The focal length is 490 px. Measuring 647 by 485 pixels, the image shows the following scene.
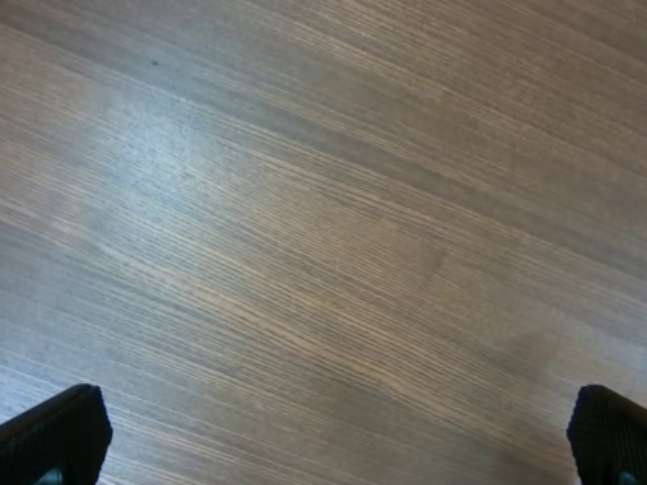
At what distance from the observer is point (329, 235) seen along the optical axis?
1.044 feet

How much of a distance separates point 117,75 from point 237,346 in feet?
0.609

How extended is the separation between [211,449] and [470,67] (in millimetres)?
300

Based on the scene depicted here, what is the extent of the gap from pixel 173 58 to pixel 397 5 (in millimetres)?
149

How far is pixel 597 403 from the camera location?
0.277ft

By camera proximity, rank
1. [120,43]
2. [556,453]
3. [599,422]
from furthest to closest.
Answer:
[556,453]
[120,43]
[599,422]

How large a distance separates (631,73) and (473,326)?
0.678ft

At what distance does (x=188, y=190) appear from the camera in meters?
0.313

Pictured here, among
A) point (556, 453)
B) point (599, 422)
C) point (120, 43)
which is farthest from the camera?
point (556, 453)

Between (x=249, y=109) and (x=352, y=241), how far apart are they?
0.107m

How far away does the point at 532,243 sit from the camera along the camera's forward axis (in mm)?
326

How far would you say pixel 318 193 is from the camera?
12.50 inches

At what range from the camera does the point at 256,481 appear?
319mm

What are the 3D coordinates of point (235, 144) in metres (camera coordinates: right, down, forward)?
(-0.055, -0.062, 0.314)

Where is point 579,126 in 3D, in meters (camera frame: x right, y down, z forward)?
(0.175, -0.079, 0.326)

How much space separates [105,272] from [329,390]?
16.0 centimetres

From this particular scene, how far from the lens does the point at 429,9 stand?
0.319 meters

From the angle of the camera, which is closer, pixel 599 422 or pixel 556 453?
pixel 599 422

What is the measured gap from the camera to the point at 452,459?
1.068ft

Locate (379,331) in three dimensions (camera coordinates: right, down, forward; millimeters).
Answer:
(37, 58, 321)

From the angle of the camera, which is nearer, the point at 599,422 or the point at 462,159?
the point at 599,422

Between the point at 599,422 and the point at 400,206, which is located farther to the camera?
the point at 400,206

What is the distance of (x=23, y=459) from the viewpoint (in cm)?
7.4
